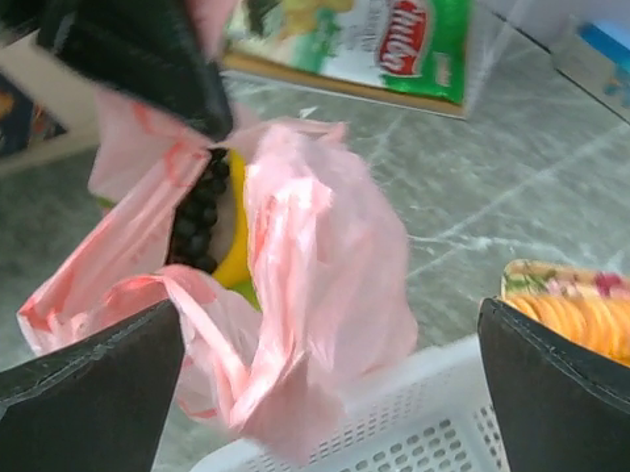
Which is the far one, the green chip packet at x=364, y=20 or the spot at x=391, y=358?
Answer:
green chip packet at x=364, y=20
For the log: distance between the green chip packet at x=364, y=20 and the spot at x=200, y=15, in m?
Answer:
0.427
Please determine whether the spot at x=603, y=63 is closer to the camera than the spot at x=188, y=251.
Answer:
no
